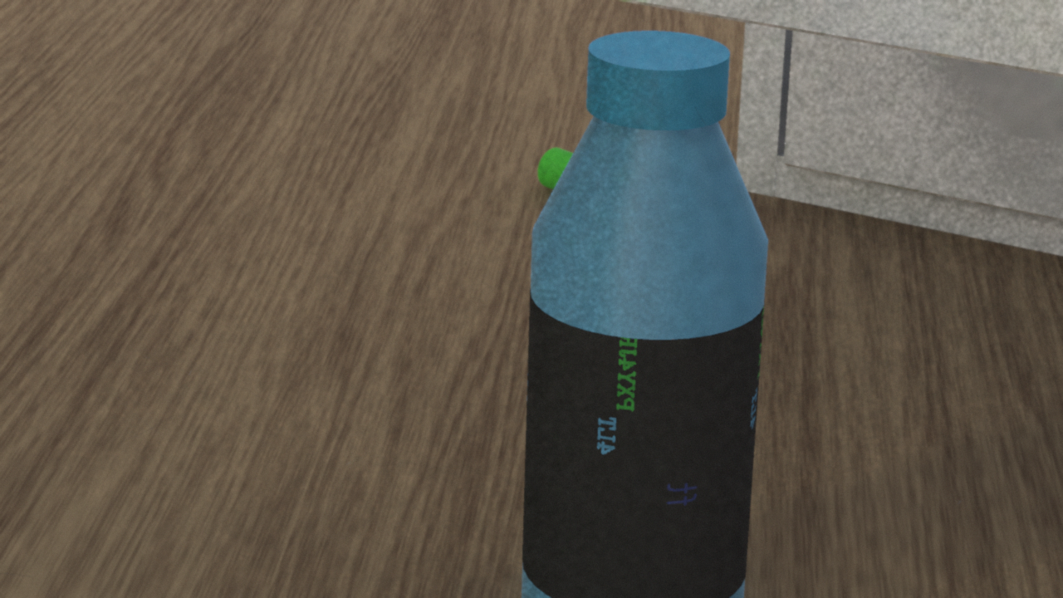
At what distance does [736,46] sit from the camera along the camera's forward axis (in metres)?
1.02

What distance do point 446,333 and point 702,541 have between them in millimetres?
204

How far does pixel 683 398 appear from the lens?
0.52 meters

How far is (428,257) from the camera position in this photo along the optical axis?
0.78m

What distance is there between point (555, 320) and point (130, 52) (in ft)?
1.66

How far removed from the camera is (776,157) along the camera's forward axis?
0.84 meters

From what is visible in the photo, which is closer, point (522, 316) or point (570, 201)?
point (570, 201)

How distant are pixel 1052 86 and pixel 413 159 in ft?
0.76

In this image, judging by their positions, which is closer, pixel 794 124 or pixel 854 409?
pixel 854 409

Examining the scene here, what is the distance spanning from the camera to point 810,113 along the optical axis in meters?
0.81

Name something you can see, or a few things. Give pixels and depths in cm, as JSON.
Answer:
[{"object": "bottle", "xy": [644, 338], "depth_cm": 51.1}]

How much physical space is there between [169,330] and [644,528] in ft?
0.77

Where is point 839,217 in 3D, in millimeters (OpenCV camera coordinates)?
(105, -28, 825)

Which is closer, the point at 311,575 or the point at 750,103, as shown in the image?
the point at 311,575

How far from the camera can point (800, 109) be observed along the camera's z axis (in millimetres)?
814

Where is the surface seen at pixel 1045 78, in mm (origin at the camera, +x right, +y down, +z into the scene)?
(163, -70, 767)

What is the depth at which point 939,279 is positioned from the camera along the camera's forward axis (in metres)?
0.77

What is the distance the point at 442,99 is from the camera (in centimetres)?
93.7
